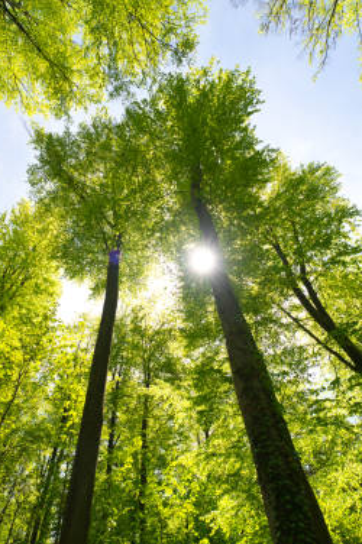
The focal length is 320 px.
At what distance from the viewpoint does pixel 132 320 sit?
1197 cm

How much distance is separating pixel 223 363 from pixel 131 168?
5387mm

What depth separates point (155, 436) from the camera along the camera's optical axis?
9324 millimetres

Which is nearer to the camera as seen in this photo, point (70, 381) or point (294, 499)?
point (294, 499)

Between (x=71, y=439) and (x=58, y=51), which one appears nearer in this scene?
(x=71, y=439)

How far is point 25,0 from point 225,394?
31.0 feet

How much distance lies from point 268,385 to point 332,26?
5.82m

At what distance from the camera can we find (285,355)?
6.09 metres

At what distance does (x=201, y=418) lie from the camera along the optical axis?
597 centimetres

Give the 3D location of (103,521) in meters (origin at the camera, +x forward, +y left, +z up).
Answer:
(6.05, 1.42, -4.48)

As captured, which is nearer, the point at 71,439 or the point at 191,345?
the point at 71,439

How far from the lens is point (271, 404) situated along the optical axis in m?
4.12

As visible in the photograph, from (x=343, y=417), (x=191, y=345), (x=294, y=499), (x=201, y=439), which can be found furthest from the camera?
(x=201, y=439)

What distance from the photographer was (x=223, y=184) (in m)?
7.37

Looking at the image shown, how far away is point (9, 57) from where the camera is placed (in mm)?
7429

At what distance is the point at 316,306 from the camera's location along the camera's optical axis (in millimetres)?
8386

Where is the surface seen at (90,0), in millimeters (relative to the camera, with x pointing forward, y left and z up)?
(6006, 1781, 5338)

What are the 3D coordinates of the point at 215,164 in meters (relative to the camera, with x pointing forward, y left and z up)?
(7.53, -0.79, 2.57)

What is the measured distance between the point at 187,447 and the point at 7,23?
11726mm

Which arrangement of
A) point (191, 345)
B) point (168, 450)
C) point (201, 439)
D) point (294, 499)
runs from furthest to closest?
point (201, 439) > point (168, 450) > point (191, 345) > point (294, 499)

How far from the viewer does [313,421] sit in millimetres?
4840

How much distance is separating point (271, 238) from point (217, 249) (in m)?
3.03

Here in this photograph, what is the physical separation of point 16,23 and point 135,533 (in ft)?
35.0
